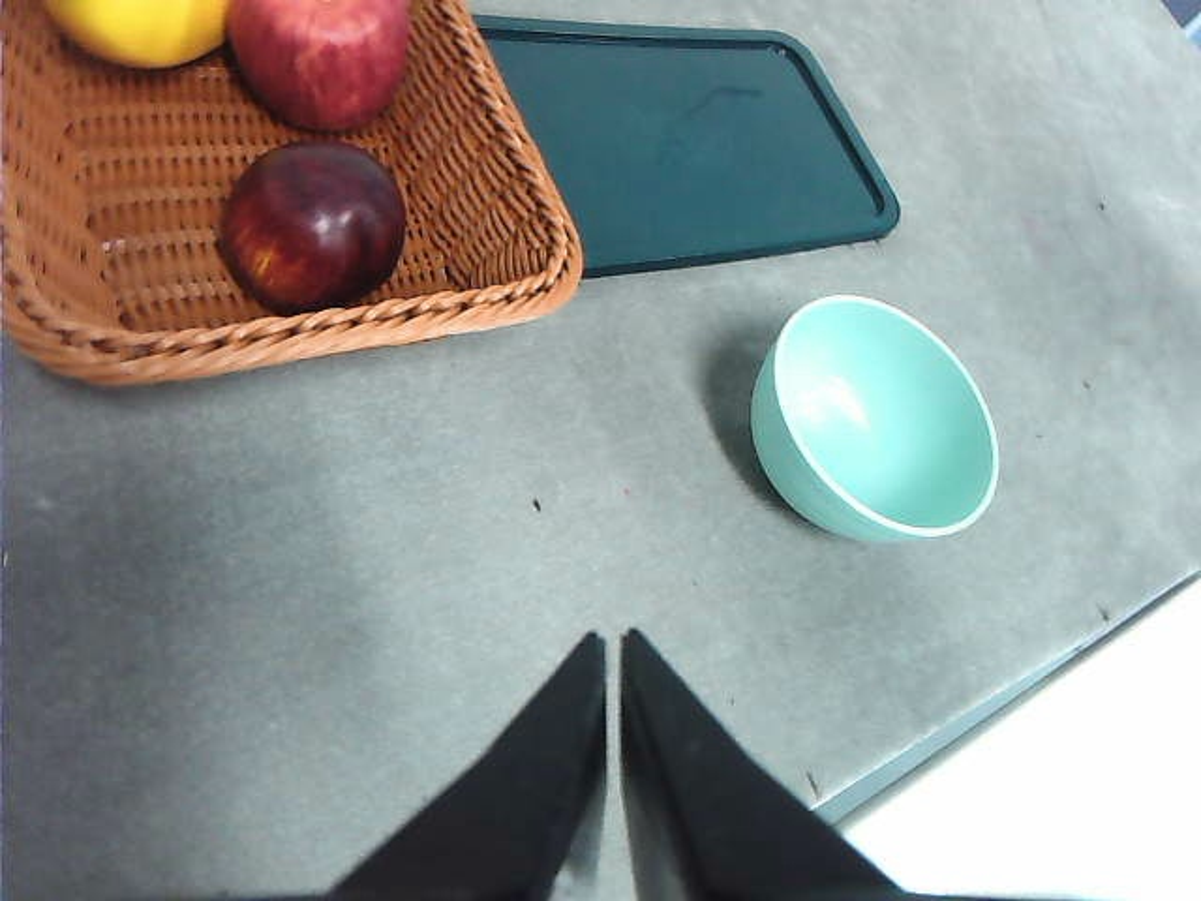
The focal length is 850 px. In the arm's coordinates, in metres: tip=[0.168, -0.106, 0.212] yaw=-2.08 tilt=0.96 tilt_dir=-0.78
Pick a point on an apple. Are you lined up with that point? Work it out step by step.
Apple: pixel (321, 57)
Where the gripper would land if it went straight down: (405, 839)
Gap right in the picture: about -0.076 m
Gap up in the picture: about 0.260 m
Picture right, in the arm's axes = (cos(yaw), sin(yaw)) = (cos(-2.08), sin(-2.08)) = (-0.487, -0.873)
Picture up, in the arm's axes = (-sin(yaw), cos(yaw)) = (0.873, -0.487)
Move = gap right * picture right + gap up * picture up = -0.076 * (-0.487, -0.873) + 0.260 * (0.873, -0.487) = (0.264, -0.060) m
New position = tip + move = (0.168, -0.106) + (0.264, -0.060) = (0.432, -0.166) m
Length of the move = sqrt(0.264^2 + (-0.060)^2) = 0.271 m
Lined up (within 0.02 m)? 0.271 >= 0.02, so no
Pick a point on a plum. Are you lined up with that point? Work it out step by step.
Plum: pixel (314, 226)
Where the gripper would land if it went straight down: (405, 839)
Gap right in the picture: about -0.065 m
Gap up in the picture: about 0.180 m
Picture right, in the arm's axes = (cos(yaw), sin(yaw)) = (cos(-2.08), sin(-2.08)) = (-0.487, -0.873)
Picture up, in the arm's axes = (-sin(yaw), cos(yaw)) = (0.873, -0.487)
Move = gap right * picture right + gap up * picture up = -0.065 * (-0.487, -0.873) + 0.180 * (0.873, -0.487) = (0.189, -0.031) m
New position = tip + move = (0.168, -0.106) + (0.189, -0.031) = (0.357, -0.137) m
Length of the move = sqrt(0.189^2 + (-0.031)^2) = 0.192 m
Lined up (within 0.02 m)? 0.192 >= 0.02, so no
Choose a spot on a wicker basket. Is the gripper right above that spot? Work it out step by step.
Wicker basket: pixel (492, 188)
Where the gripper would land if it went straight down: (405, 839)
Gap right in the picture: about -0.003 m
Gap up in the picture: about 0.242 m
Picture right, in the arm's axes = (cos(yaw), sin(yaw)) = (cos(-2.08), sin(-2.08)) = (-0.487, -0.873)
Picture up, in the arm's axes = (-sin(yaw), cos(yaw)) = (0.873, -0.487)
Move = gap right * picture right + gap up * picture up = -0.003 * (-0.487, -0.873) + 0.242 * (0.873, -0.487) = (0.213, -0.115) m
New position = tip + move = (0.168, -0.106) + (0.213, -0.115) = (0.381, -0.221) m
Length of the move = sqrt(0.213^2 + (-0.115)^2) = 0.242 m
Lined up (within 0.02 m)? 0.242 >= 0.02, so no
